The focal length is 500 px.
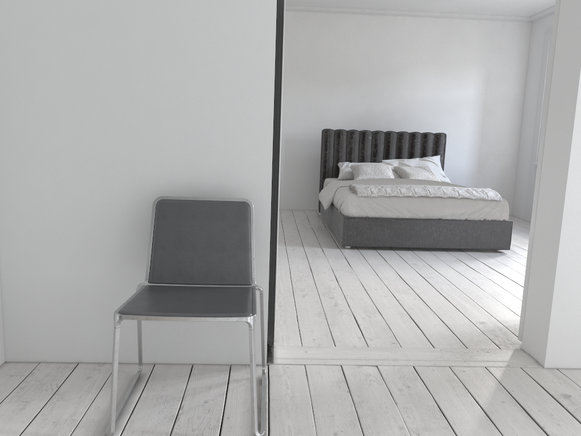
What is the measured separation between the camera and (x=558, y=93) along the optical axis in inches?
93.5

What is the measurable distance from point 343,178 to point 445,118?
201cm

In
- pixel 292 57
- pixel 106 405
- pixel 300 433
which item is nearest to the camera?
pixel 300 433

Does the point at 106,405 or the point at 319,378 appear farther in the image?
the point at 319,378

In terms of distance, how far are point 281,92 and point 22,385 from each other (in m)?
1.66

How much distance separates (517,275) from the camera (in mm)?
4117

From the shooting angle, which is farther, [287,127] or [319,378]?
[287,127]

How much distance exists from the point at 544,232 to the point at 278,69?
151 cm

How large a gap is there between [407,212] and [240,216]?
298cm

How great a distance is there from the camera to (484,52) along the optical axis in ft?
23.2

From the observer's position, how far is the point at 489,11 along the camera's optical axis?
22.2 feet

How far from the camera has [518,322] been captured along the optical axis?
3.04m

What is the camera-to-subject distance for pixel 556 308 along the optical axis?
2383mm

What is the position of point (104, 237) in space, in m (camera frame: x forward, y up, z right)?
(2.23, -0.09, -0.82)

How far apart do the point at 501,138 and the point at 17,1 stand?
21.9 feet

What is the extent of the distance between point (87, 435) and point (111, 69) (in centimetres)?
143

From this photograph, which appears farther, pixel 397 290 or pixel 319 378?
pixel 397 290

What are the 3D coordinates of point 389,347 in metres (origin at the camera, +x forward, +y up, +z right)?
(2.61, -0.68, 0.51)

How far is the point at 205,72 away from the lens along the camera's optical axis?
214 centimetres

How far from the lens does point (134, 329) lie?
231 cm

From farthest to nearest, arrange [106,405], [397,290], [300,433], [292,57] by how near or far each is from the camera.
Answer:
[292,57] > [397,290] > [106,405] > [300,433]

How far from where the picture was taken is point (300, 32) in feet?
22.7

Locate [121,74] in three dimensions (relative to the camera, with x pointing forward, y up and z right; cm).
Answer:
(213, 60, -71)
